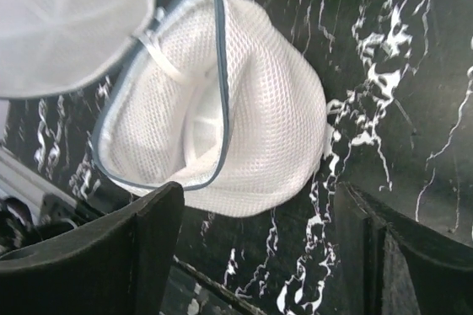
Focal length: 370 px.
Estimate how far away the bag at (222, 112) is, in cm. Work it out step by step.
Physical size ≈ 17.9 cm
Endpoints: (128, 65), (319, 160)
Apparent size = √((319 - 128)² + (160 - 65)²) = 213 px
Depth = focal length × physical size / apparent size = 370 × 17.9 / 213 = 31.1 cm
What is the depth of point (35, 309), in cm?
5.4
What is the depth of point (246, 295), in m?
0.364
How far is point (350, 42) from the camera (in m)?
0.313
